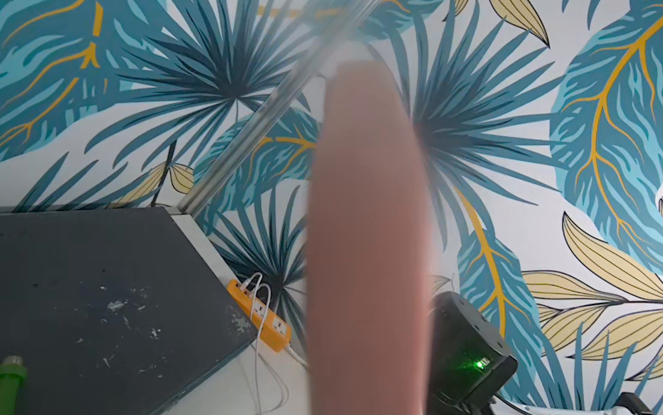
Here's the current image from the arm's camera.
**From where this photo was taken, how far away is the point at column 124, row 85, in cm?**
Around 57.6 cm

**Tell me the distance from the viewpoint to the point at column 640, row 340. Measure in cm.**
Around 67.9 cm

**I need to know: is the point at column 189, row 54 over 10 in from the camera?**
Yes

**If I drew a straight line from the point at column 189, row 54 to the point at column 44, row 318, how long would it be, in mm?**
Around 380 mm

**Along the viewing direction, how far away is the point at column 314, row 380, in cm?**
Around 6.1 cm

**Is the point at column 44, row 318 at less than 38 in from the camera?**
Yes

